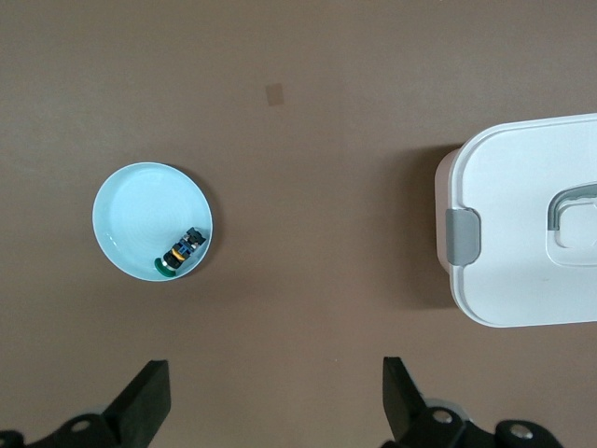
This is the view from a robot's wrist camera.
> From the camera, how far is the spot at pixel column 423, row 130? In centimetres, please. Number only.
53.2
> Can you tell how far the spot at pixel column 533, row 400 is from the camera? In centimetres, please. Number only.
61.0
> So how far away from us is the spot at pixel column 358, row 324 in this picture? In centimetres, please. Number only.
59.1
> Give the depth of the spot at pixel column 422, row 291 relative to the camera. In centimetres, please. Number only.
57.9
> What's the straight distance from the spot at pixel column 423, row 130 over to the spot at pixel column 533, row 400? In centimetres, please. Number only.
49.4
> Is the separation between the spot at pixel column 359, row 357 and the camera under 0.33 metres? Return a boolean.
false
